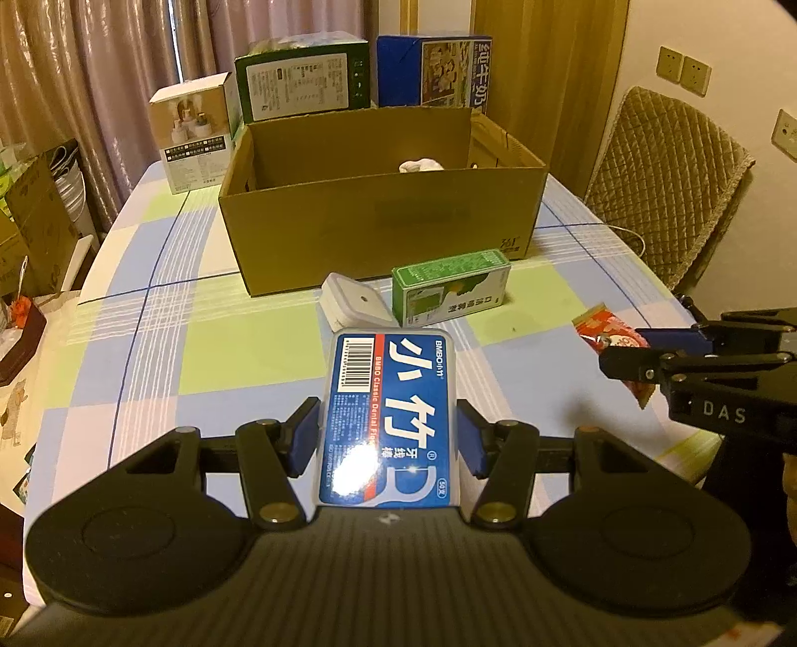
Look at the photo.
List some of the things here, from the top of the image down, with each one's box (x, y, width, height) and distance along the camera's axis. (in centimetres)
brown curtain: [473, 0, 156, 197]; 72.6 cm
brown curtain: [176, 0, 188, 72]; 102.9 cm
green medicine box: [235, 31, 135, 93]; 46.0 cm
blue milk carton: [377, 35, 115, 76]; 57.1 cm
white light bulb box: [149, 73, 92, 121]; 48.8 cm
brown quilted chair: [585, 87, 170, 203]; 69.0 cm
open cardboard box: [219, 107, 328, 189]; 33.2 cm
green medicine box: [392, 249, 118, 78]; 34.2 cm

